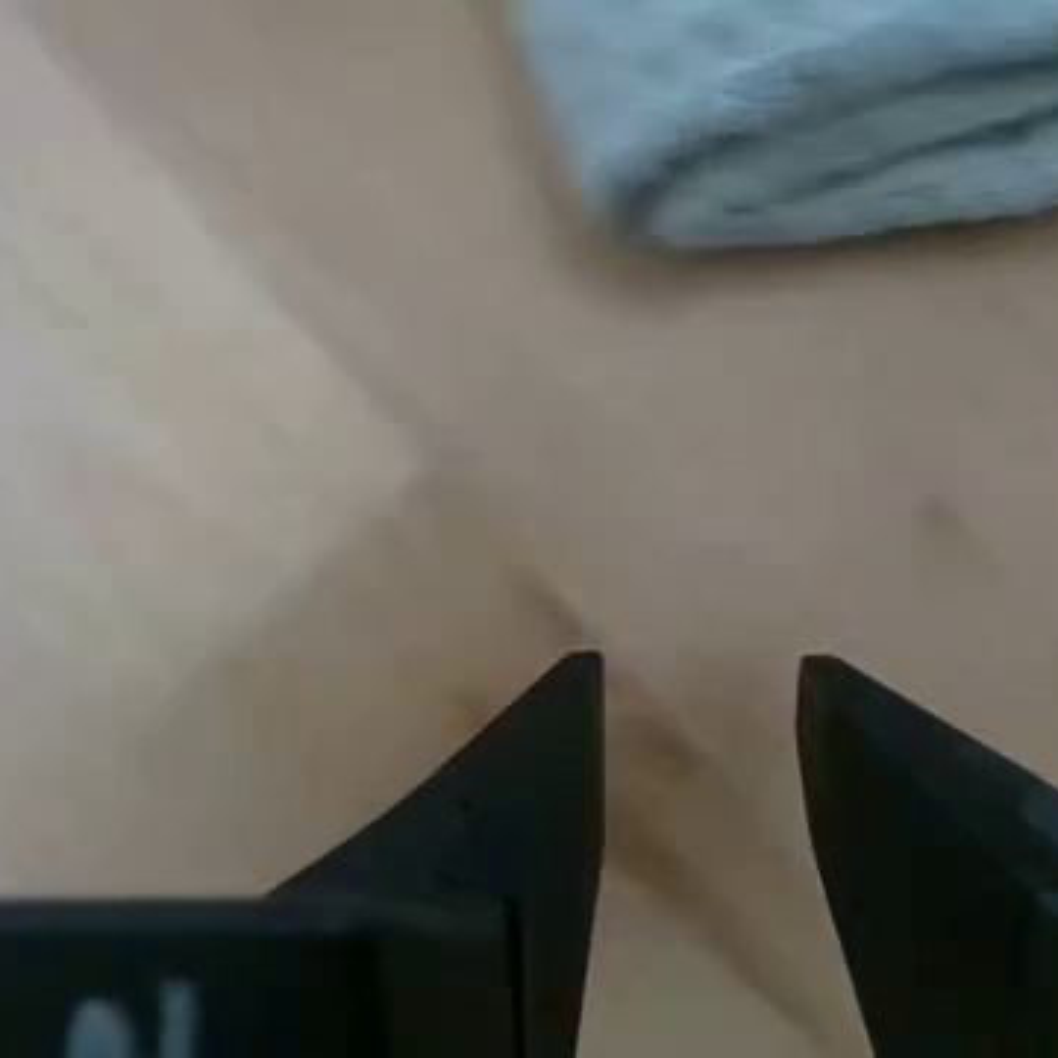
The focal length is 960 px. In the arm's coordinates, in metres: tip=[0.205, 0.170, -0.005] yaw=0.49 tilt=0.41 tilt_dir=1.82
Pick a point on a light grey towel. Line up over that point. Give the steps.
Light grey towel: at (768, 121)
Where the gripper would land: (703, 678)
Error right in the image ≈ 0.006 m
Error up in the image ≈ 0.066 m
Image right, in the arm's axes = (cos(yaw), sin(yaw)) = (cos(0.49), sin(0.49)) = (0.882, 0.471)
Image up, in the arm's axes = (-sin(yaw), cos(yaw)) = (-0.471, 0.882)
Move = error right * image right + error up * image up = 0.006 * (0.882, 0.471) + 0.066 * (-0.471, 0.882) = (-0.026, 0.061) m
New position = tip + move = (0.205, 0.170) + (-0.026, 0.061) = (0.179, 0.231) m
Distance to move = sqrt((-0.026)^2 + 0.061^2) = 0.066 m
Lined up before the move (within 0.02 m)? 0.066 >= 0.02, so no
